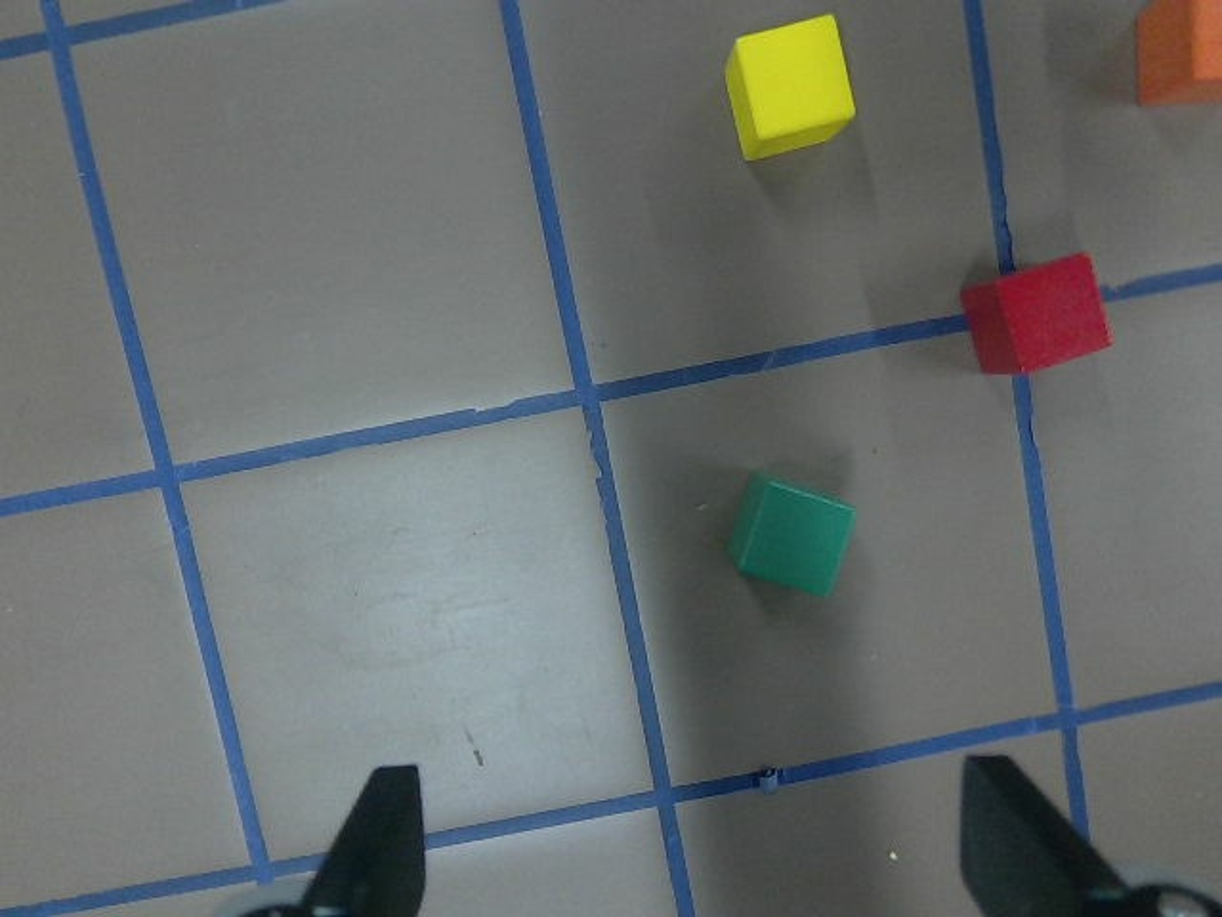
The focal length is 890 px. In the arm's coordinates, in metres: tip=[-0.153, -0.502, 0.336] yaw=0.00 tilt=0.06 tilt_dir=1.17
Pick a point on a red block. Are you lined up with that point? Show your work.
Red block: pixel (1033, 319)
Spot straight below the gripper: (630, 527)
Gap right in the picture ≈ 0.202 m
Gap up in the picture ≈ 0.106 m
Picture right, in the arm's axes = (cos(yaw), sin(yaw)) = (cos(0.00), sin(0.00)) = (1.000, 0.000)
Picture up, in the arm's axes = (-sin(yaw), cos(yaw)) = (0.000, 1.000)
Move = gap right × picture right + gap up × picture up = 0.202 × (1.000, 0.000) + 0.106 × (0.000, 1.000) = (0.202, 0.106) m
Target = tip + move = (-0.153, -0.502) + (0.202, 0.106) = (0.049, -0.396) m
Length of the move = √(0.202² + 0.106²) = 0.228 m
Lined up (within 0.02 m)? 0.228 ≥ 0.02, so no
